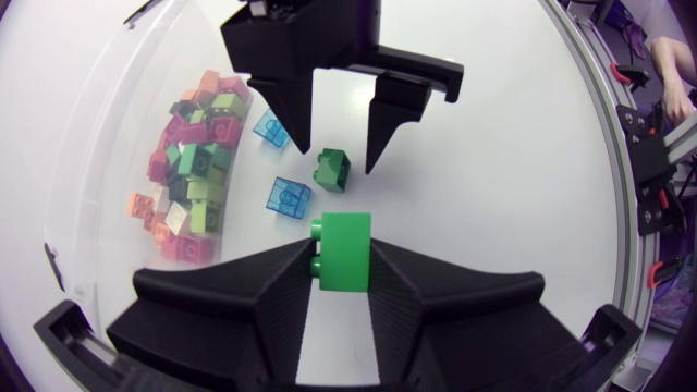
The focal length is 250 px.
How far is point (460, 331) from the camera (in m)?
0.038
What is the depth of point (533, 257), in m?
0.171
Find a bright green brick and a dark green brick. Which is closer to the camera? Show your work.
Bright green brick: pixel (343, 253), depth ≈ 9.7 cm
Dark green brick: pixel (333, 170), depth ≈ 20.9 cm
Compare the depths: 9.7 < 20.9
Closer: bright green brick
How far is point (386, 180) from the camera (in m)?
0.227
